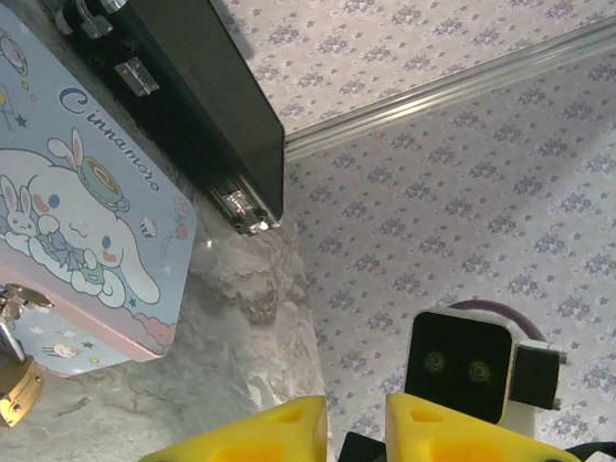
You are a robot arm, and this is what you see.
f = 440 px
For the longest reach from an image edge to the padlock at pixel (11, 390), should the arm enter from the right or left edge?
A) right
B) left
A
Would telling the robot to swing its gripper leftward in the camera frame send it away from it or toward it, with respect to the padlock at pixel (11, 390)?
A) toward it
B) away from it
A
